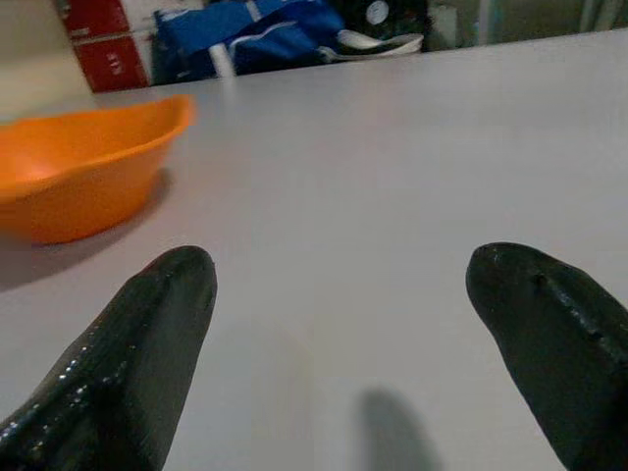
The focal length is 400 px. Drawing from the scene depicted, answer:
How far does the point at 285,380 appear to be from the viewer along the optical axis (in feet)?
0.45

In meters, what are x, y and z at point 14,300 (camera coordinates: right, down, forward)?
(-0.159, 0.037, 0.210)

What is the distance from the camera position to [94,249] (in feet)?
0.81

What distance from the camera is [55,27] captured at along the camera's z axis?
819mm

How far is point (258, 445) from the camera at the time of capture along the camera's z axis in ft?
0.39

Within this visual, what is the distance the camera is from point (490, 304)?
0.09 metres

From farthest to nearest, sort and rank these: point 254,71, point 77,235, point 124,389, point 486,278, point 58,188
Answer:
1. point 254,71
2. point 77,235
3. point 58,188
4. point 486,278
5. point 124,389

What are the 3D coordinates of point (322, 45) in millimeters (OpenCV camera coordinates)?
(16, -355, 760)

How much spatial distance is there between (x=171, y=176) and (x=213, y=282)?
25.4 cm

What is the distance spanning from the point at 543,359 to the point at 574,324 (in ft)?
0.04

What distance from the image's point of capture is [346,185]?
26.1cm

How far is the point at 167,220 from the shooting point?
0.26m

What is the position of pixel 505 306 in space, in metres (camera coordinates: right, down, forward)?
(0.042, 0.017, 0.087)

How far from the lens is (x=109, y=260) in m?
0.23

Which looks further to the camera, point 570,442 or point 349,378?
point 349,378

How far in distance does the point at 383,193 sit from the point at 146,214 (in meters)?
0.16

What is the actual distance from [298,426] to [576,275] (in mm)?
90

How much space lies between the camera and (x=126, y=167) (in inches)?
9.18

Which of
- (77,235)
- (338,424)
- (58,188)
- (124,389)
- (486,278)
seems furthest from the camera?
(77,235)

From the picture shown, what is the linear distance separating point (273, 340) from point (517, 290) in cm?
9.8

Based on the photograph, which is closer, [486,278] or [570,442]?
[570,442]

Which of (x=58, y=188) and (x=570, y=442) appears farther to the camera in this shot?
(x=58, y=188)

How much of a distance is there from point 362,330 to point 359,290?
0.91 inches
